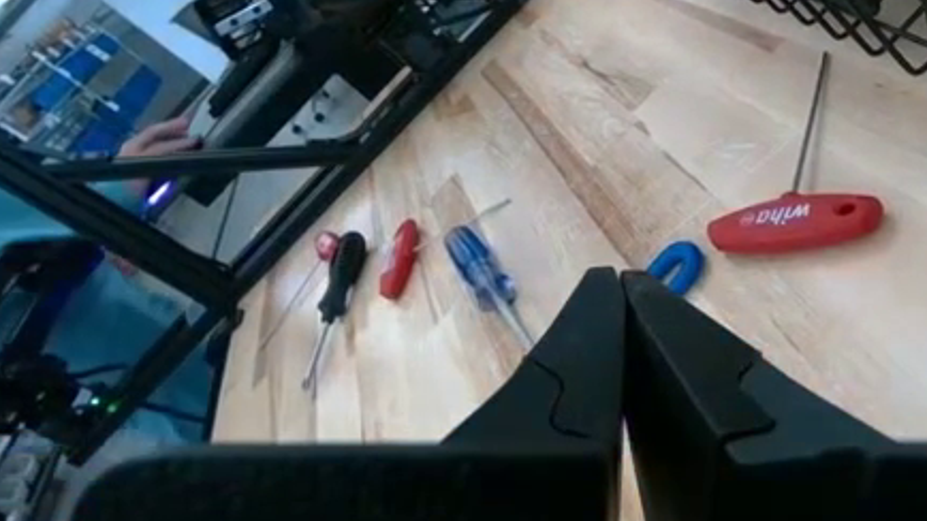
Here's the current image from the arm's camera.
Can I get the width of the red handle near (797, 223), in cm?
2.3 cm
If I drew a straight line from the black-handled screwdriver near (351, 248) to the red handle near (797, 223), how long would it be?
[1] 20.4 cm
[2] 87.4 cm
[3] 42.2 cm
3
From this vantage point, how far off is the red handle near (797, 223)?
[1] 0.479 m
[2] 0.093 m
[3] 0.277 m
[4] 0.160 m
3
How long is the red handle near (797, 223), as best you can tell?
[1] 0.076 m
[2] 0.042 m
1
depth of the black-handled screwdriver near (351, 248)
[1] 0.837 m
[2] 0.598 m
2
